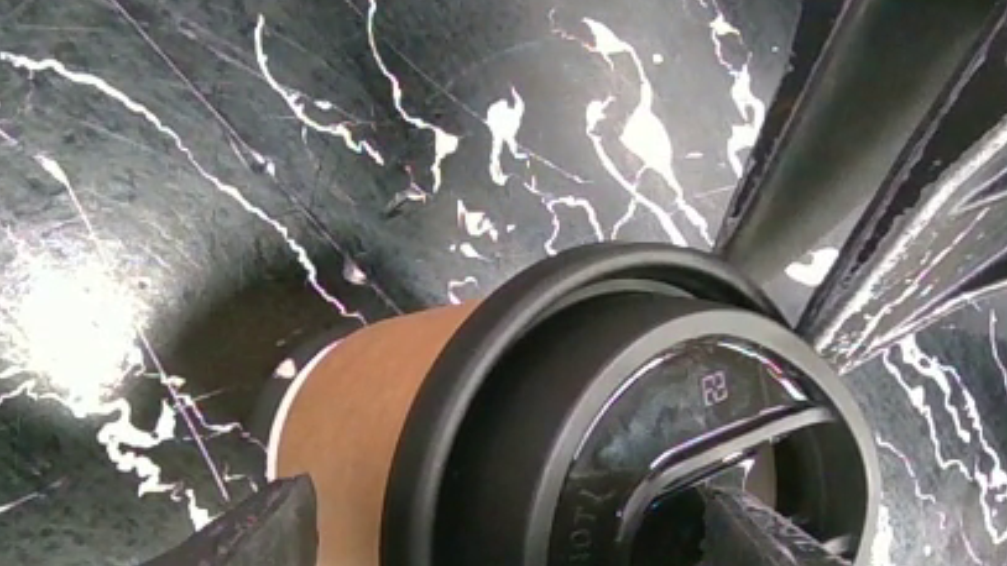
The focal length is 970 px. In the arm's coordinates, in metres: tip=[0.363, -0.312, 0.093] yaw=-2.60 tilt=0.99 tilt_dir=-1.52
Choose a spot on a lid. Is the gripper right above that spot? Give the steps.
Lid: at (550, 530)
Going straight down, the gripper lands at: (515, 512)
Offset right in the image ≈ -0.010 m (as if seen from straight overhead; perspective puts the point's pixel right of the landing spot)
Offset up in the image ≈ 0.001 m
Image right, in the arm's axes = (cos(yaw), sin(yaw)) = (cos(-2.60), sin(-2.60)) = (-0.857, -0.516)
Image up, in the arm's axes = (-sin(yaw), cos(yaw)) = (0.516, -0.857)
Move = offset right × image right + offset up × image up = -0.010 × (-0.857, -0.516) + 0.001 × (0.516, -0.857) = (0.009, 0.004) m
New position = tip + move = (0.363, -0.312) + (0.009, 0.004) = (0.372, -0.308) m
Distance to move = √(0.009² + 0.004²) = 0.010 m
Lined up (within 0.02 m)? 0.010 < 0.02, so yes
